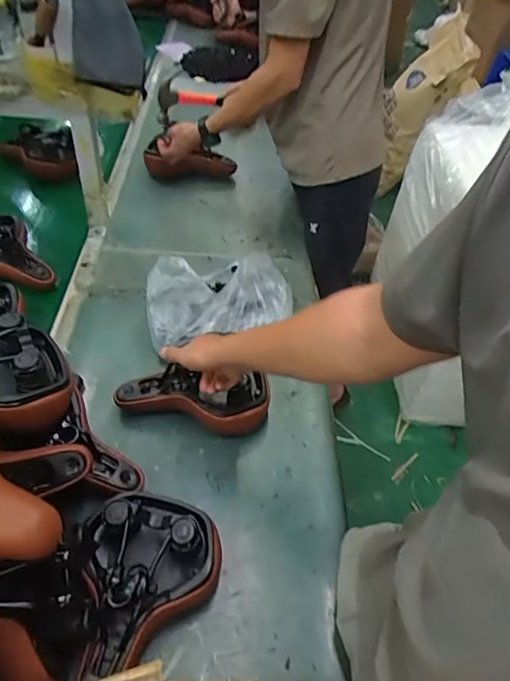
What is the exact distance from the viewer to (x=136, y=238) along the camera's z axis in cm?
122.6

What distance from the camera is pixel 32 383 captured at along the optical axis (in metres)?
0.646

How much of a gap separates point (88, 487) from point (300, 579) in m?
0.332

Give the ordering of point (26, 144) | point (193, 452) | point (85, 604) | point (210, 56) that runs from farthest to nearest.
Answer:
point (210, 56) → point (26, 144) → point (193, 452) → point (85, 604)

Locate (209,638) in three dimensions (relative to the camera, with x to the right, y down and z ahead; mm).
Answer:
(-58, 376, 614)

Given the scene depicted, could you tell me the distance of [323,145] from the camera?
3.478 feet

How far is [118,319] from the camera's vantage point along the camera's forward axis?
102.1 centimetres

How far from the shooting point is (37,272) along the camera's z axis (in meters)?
1.096

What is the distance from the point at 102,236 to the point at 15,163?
0.445 meters

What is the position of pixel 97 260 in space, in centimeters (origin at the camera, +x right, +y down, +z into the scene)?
(-35.5, -18.0, 109.5)

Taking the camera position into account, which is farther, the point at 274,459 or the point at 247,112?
the point at 247,112

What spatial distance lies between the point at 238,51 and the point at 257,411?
1.961m

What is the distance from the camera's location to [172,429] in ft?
2.656

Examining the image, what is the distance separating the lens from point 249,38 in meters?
2.156

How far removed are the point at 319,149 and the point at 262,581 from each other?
2.819ft

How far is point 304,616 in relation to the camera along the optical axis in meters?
0.640

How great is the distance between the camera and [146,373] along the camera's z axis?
1.004 meters

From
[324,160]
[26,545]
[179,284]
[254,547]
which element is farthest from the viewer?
[324,160]

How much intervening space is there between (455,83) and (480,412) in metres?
2.247

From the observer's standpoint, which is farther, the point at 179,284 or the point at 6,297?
the point at 6,297

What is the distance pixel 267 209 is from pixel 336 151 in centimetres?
28.6

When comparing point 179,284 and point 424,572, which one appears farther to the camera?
point 179,284

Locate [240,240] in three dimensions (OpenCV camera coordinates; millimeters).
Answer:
(-34, -236, 1157)
